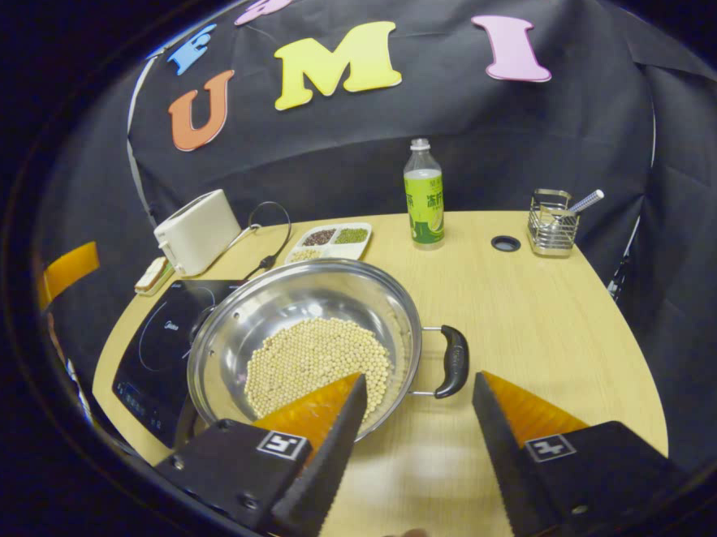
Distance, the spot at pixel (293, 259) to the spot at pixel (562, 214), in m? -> 0.489m
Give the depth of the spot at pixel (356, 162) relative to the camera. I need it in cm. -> 67.6cm
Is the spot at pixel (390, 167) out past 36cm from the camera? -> Yep
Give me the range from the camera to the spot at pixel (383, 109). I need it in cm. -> 56.5cm
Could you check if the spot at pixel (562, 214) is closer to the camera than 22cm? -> Nope
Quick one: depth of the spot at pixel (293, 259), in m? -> 0.506m
